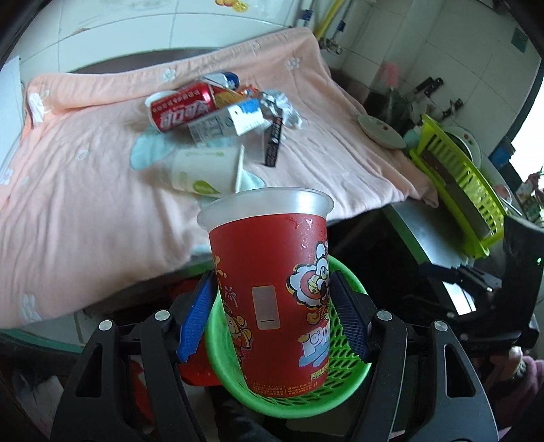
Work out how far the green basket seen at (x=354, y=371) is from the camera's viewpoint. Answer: 250 millimetres
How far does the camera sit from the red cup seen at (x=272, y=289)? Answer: 94 millimetres
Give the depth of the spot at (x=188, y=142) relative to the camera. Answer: 320 millimetres
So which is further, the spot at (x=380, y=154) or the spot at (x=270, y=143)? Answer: the spot at (x=380, y=154)
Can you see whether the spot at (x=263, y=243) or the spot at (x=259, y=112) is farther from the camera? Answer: the spot at (x=259, y=112)
